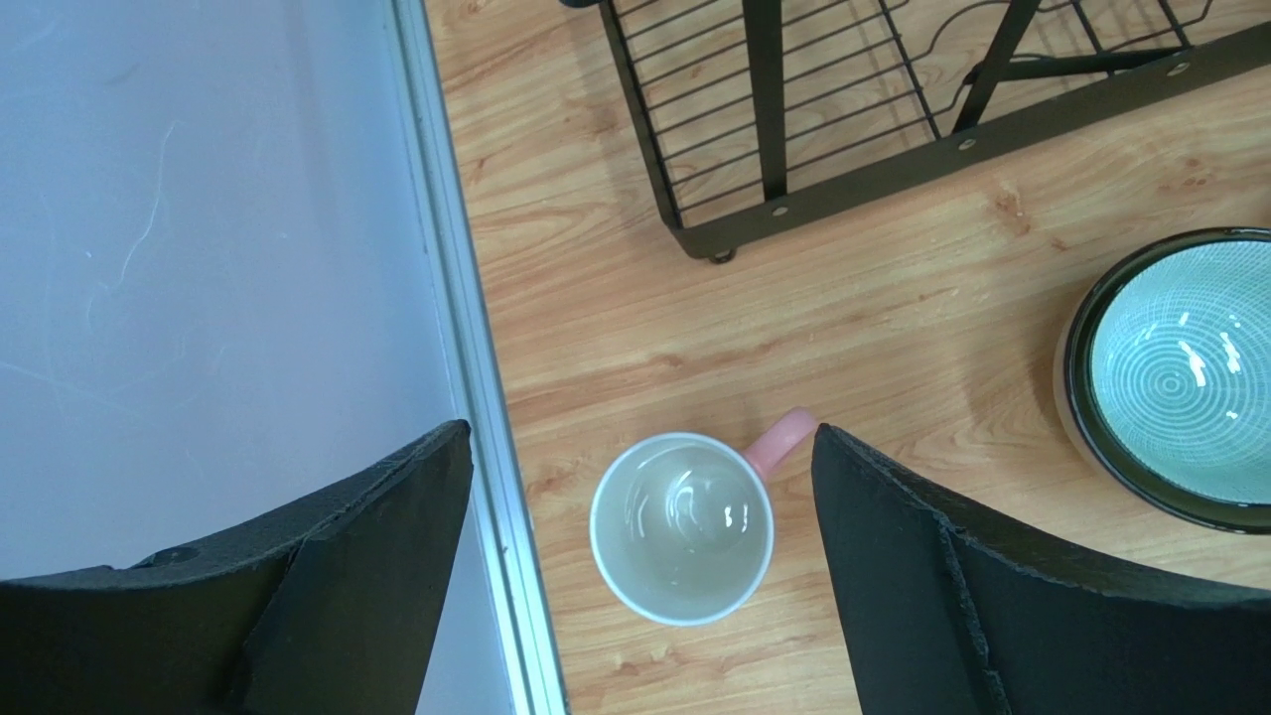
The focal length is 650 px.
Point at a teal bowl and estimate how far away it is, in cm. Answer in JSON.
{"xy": [1179, 372], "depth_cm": 29.2}
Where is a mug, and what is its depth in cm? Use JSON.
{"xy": [683, 526], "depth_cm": 37.2}
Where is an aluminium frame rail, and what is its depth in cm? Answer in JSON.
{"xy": [478, 372], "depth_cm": 45.5}
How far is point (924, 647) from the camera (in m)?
0.09
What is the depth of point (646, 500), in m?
0.35
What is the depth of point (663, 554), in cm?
34.1
